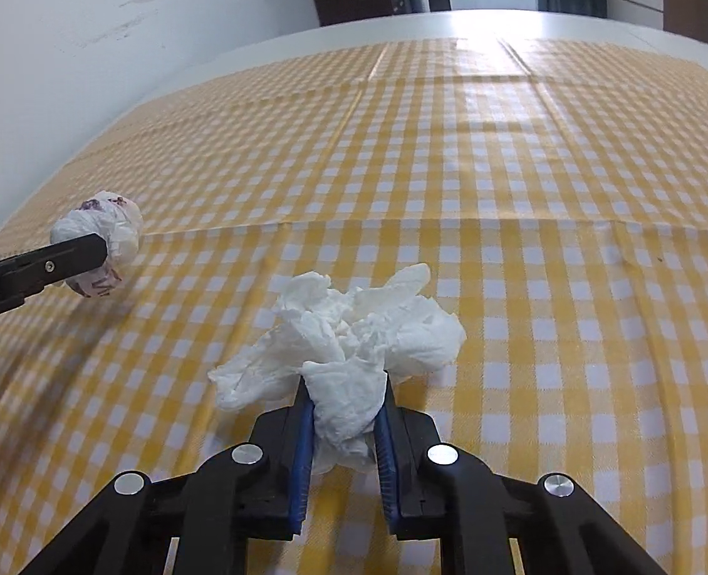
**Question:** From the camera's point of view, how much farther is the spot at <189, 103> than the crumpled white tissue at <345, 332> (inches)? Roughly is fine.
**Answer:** 17 in

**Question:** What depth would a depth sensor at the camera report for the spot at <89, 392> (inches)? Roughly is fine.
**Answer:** 7 in

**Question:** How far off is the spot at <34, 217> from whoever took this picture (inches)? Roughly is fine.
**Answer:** 16 in

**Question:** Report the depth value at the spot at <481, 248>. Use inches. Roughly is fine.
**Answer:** 7 in

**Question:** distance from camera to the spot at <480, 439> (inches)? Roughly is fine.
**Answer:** 5 in

